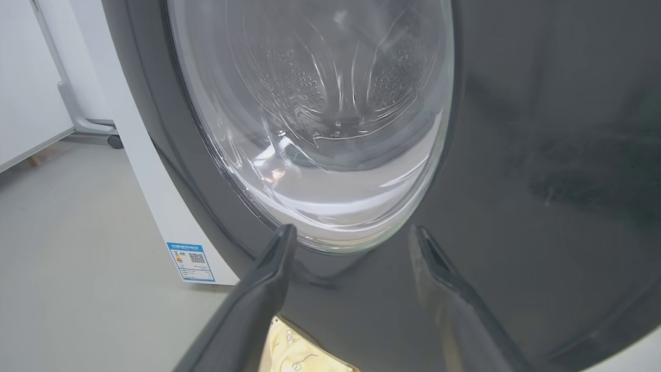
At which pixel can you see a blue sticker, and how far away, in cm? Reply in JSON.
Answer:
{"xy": [191, 261], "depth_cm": 56.9}

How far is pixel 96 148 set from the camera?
3.756 feet

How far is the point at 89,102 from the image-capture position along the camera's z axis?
114.0 cm

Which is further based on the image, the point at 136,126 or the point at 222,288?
the point at 222,288

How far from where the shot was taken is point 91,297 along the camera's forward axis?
61.3cm

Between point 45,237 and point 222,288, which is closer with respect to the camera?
point 222,288

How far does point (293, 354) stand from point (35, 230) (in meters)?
0.821

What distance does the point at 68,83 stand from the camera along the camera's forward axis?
3.581 ft

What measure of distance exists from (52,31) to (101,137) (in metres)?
0.391

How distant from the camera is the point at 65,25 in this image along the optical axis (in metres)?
0.980

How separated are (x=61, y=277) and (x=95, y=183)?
0.391 meters

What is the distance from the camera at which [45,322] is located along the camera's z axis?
0.566m

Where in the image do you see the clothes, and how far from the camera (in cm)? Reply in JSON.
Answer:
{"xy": [304, 371], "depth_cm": 38.3}

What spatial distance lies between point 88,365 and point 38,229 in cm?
48.3

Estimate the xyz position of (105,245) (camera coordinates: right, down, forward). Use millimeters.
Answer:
(-545, 145, 735)

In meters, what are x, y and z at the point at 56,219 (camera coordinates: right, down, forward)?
(-0.735, 0.090, 0.810)

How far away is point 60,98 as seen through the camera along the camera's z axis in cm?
108.0

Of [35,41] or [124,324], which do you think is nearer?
[124,324]

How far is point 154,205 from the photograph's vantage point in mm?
492
